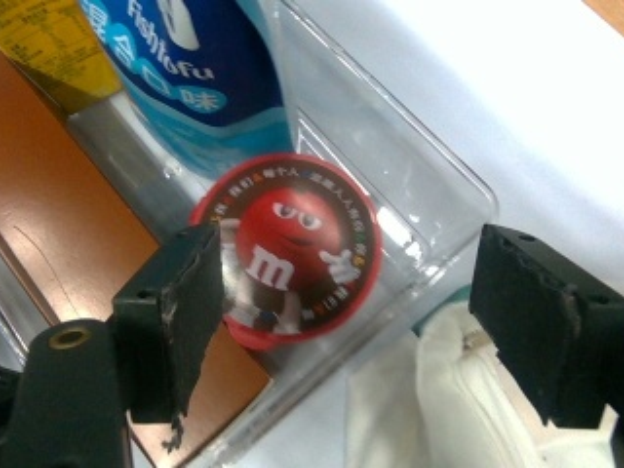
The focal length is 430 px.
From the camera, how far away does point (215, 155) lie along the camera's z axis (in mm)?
174

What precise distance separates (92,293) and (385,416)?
131 mm

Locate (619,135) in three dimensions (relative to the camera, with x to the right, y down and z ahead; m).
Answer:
(0.177, -0.057, 0.245)

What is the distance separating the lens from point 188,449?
0.141m

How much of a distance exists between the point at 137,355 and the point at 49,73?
0.193 metres

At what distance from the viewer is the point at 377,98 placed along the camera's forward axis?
248 millimetres

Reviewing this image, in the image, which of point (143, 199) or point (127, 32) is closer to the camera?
point (127, 32)

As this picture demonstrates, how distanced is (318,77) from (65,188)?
0.152 metres

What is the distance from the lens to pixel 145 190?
228 millimetres

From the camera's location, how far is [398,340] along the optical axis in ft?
0.678

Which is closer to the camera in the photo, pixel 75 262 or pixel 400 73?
pixel 75 262

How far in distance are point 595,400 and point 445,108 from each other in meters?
0.206

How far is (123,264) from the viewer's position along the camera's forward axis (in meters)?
0.157

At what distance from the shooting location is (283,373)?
8.10 inches

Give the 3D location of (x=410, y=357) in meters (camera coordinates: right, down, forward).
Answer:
(0.045, 0.057, 0.196)

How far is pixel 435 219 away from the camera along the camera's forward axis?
0.752ft

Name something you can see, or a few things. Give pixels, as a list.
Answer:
- red tub (299, 254)

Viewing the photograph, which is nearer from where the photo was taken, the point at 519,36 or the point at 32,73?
the point at 32,73
